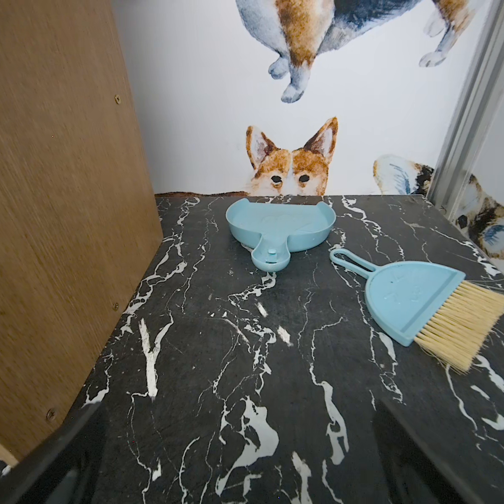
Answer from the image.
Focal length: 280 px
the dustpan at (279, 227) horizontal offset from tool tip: 4.7 cm right
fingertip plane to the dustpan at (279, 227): 28.7 cm
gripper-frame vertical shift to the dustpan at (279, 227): 4.9 cm down
